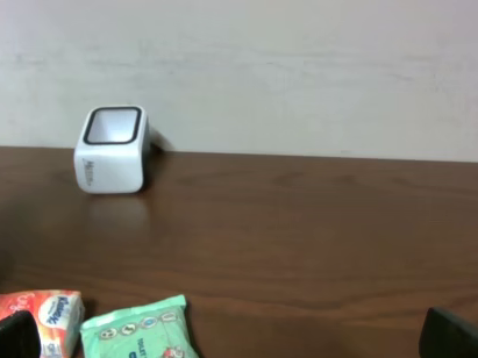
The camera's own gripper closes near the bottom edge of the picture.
Question: What direction, left or right, puts the gripper in line with the small orange tissue pack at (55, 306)?
Answer: left

Question: How far past the fingertips, in the pointing direction, is the small orange tissue pack?
Answer: 157 mm

Question: Along the gripper's pointing direction, how far is the fingertip plane from the white barcode scanner?
Answer: 391 mm

Question: Compared with the jaws, is the white barcode scanner on the left or the right?
Answer: left

